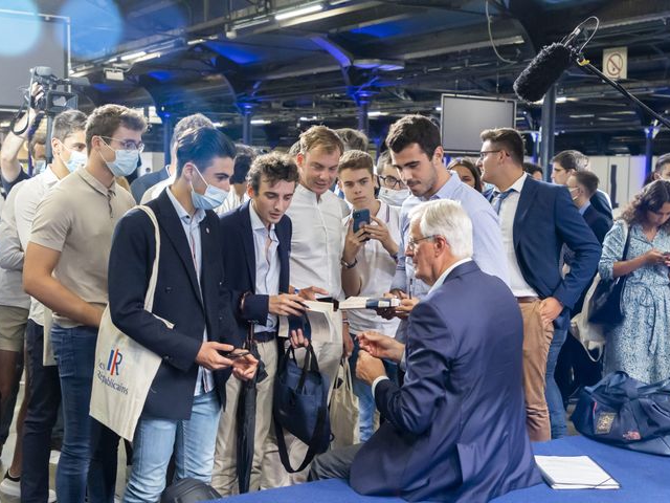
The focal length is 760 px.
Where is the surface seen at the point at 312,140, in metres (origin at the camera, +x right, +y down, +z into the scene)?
(-0.09, -0.47, 3.22)

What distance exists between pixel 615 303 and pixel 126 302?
10.2ft

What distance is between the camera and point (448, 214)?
2.21m

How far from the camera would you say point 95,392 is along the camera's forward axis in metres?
2.35

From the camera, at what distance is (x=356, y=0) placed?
784 centimetres

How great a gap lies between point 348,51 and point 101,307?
9.69m

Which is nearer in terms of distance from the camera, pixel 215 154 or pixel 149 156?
pixel 215 154

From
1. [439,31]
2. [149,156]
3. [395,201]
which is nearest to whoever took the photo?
[395,201]

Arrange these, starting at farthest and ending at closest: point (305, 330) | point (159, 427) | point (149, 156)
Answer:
point (149, 156) > point (305, 330) > point (159, 427)

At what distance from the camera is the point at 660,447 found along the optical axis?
2897 millimetres

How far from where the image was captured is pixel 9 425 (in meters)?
4.00

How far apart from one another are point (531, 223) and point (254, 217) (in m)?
1.31

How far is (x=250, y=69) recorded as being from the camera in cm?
1474

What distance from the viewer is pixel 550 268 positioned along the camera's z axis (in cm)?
346

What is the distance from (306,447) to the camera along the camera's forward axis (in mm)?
3151

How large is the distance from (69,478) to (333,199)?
1.51 metres

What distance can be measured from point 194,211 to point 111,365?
0.53 meters

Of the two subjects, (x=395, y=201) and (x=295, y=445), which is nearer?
(x=295, y=445)

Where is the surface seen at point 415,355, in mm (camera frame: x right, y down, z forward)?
(219, 285, 2095)

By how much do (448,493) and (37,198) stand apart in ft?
6.72

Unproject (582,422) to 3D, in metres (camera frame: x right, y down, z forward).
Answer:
(1.00, 0.69, 3.08)

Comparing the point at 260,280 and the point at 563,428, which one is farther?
the point at 563,428

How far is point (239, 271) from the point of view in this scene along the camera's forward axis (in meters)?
2.87
